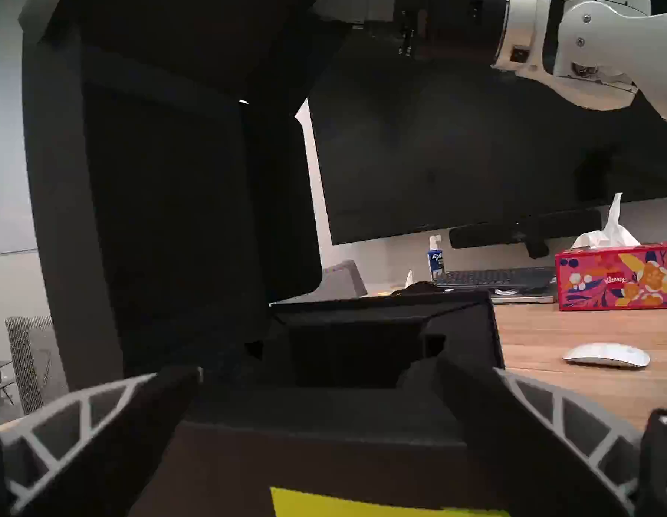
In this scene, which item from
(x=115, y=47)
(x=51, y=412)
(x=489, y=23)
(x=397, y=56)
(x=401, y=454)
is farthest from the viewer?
(x=397, y=56)

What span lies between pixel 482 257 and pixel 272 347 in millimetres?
1172

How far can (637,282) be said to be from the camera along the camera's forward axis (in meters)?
0.631

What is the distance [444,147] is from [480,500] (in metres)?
1.269

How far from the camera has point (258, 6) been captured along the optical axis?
0.289 meters

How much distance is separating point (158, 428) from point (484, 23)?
33.3 centimetres

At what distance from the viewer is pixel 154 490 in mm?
139

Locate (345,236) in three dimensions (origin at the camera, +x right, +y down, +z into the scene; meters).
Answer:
(0.057, -0.100, 1.580)

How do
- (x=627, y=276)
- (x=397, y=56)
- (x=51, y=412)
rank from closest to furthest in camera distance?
(x=51, y=412) → (x=627, y=276) → (x=397, y=56)

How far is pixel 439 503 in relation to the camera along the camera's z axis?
0.320 ft

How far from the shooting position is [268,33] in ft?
1.060

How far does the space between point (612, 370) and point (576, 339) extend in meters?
0.138

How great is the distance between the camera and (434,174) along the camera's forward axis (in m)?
1.271

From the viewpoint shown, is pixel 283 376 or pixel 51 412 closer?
pixel 51 412

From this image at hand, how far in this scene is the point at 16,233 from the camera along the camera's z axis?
1.836 m

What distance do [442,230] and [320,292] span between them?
515mm

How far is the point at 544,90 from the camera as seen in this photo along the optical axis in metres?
1.004

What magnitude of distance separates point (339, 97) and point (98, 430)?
158.9 centimetres

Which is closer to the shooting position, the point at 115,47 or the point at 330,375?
the point at 115,47

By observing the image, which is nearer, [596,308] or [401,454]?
[401,454]

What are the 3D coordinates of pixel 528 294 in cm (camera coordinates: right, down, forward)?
(48.1, 8.5, 86.3)

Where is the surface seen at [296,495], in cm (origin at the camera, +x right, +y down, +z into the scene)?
(-1.2, 8.0, 11.4)

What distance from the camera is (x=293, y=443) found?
11.2 cm
